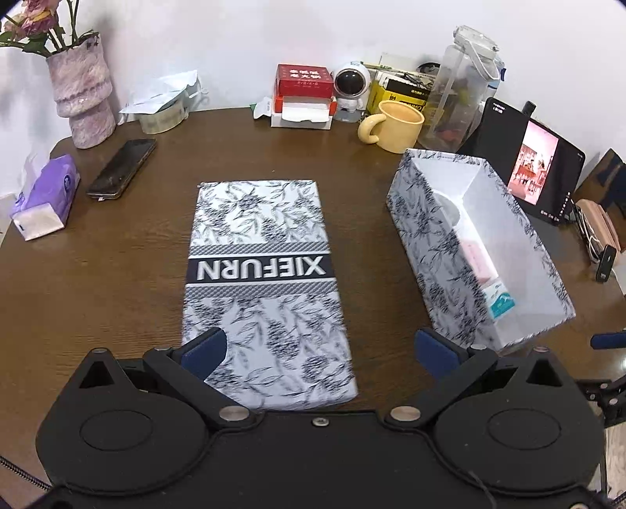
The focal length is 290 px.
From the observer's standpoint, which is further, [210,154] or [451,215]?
[210,154]

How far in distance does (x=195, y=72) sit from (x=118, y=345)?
52.4 cm

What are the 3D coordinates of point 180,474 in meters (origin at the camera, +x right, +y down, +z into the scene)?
(-0.026, 0.040, 0.038)

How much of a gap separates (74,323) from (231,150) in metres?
0.372

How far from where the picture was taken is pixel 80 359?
23.5 cm

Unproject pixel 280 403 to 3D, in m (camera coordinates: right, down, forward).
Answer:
(-0.034, 0.125, 0.226)

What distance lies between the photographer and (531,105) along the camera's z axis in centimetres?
61.7

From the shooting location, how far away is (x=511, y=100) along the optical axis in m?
0.621

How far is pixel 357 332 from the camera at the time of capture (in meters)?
0.314

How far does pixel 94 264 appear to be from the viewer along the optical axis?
0.305m

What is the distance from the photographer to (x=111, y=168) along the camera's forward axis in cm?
39.4

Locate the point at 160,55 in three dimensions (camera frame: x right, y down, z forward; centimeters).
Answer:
(-32.4, -41.1, 41.9)

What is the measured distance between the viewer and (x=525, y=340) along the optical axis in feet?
0.777

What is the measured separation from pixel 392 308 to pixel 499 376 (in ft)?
0.863

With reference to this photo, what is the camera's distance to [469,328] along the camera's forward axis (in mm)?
261

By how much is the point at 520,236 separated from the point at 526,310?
0.105 m

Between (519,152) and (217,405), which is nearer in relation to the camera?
(217,405)

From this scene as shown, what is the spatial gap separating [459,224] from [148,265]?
462 millimetres

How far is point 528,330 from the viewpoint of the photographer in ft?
1.055

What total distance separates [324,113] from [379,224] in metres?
0.256

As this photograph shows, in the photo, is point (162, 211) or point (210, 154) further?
point (210, 154)

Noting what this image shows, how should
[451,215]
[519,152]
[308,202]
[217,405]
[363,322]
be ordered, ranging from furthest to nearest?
[519,152] > [451,215] > [308,202] > [363,322] > [217,405]

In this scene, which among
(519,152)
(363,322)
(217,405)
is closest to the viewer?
(217,405)
